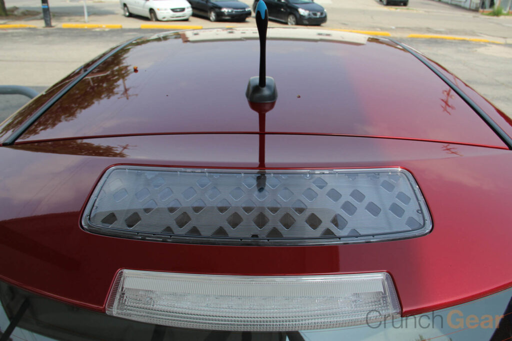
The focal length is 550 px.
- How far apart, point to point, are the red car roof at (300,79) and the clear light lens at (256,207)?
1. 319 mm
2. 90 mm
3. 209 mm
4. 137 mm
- 1
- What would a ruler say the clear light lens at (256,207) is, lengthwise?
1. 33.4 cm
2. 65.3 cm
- 2
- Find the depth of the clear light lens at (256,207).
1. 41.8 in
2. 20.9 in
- 1
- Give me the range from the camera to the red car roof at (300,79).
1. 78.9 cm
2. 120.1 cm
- 2
